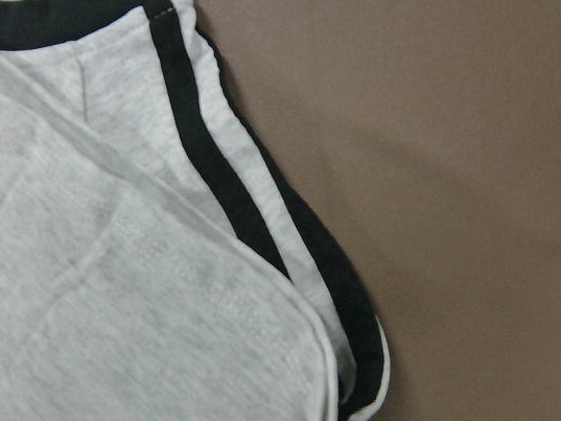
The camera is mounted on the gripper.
Query: From this vantage point, how far off is the spot at pixel (506, 93)? Round it. Spell it out.
Result: six inches
Query: So is the spot at pixel (450, 270) further from the camera than 3 inches, would you say?
Result: yes
Query: How much is the distance from the spot at pixel (475, 358) to the spot at pixel (450, 270)? Round it. Spell it out.
Result: one inch
Query: What's the distance from my viewpoint to the spot at pixel (376, 373)? Round it. Spell it out.
Result: six inches
Query: Please determine how far apart the spot at pixel (506, 93) and the spot at pixel (507, 265) are. Round it. Spell it out.
Result: two inches
Query: Distance of the spot at pixel (215, 345) from the lens? Round it. Spell it out.
Result: seven inches
Query: Tell me how far into the scene the spot at pixel (408, 305) sits, measured from the camera. Round it. Spell it out.
Result: six inches
